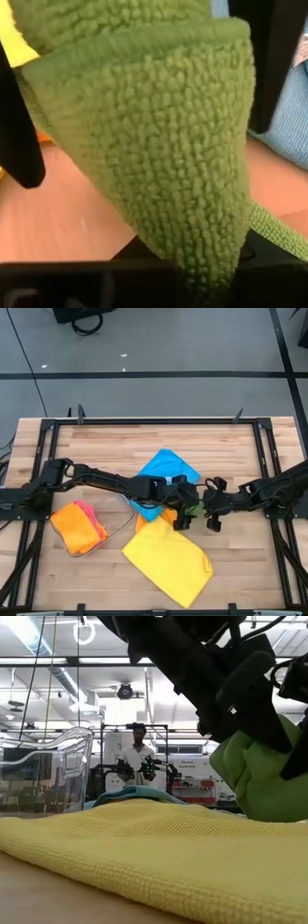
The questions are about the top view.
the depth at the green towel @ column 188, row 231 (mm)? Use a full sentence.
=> The green towel @ column 188, row 231 is at a depth of 60 millimetres.
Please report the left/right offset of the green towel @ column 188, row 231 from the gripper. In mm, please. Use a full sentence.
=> Relative to the jaws, the side-to-side position of the green towel @ column 188, row 231 is 6 millimetres to the left.
